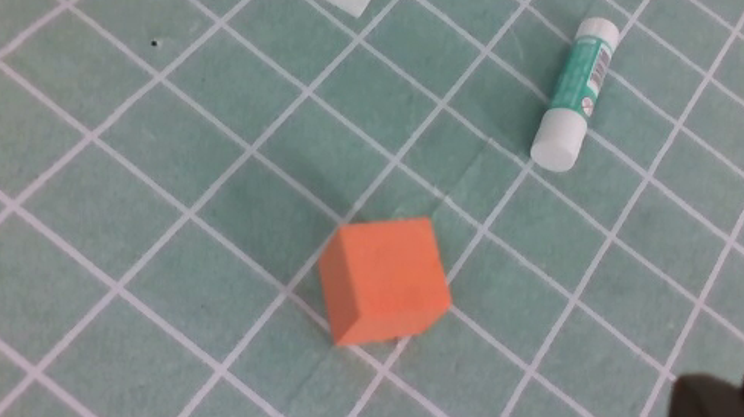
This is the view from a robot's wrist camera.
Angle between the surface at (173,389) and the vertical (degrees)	90 degrees
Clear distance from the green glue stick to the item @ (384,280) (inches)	4 inches
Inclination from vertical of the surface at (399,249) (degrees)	88 degrees
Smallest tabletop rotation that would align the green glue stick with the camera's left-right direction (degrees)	68 degrees
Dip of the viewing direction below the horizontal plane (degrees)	59 degrees
